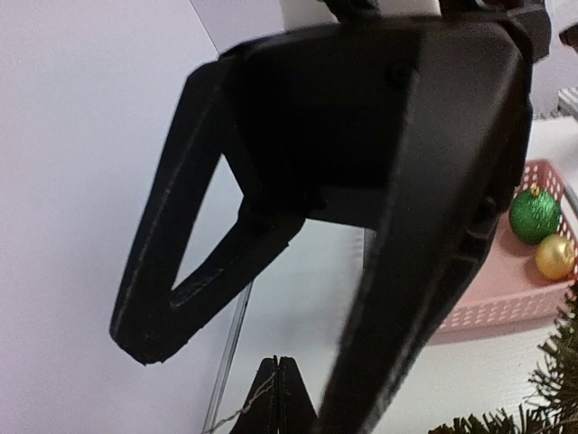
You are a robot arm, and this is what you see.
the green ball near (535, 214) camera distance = 30.4 cm
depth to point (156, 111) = 40.5 cm
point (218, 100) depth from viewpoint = 7.3 cm
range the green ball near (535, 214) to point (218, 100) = 41.7 cm
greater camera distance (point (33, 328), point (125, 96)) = point (125, 96)
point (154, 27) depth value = 41.0 cm
